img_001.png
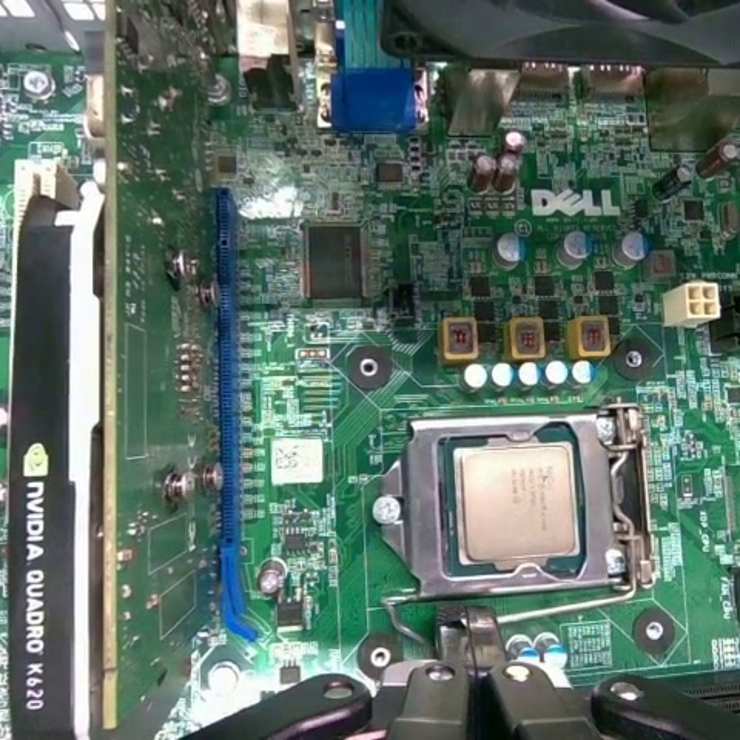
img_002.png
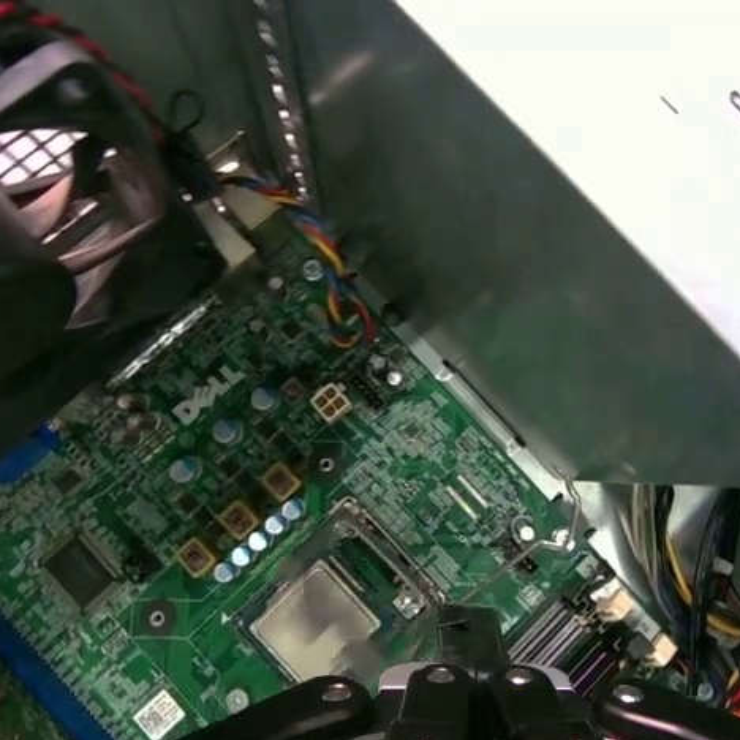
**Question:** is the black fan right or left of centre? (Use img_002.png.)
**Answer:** left

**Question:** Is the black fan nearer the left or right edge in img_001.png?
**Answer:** right

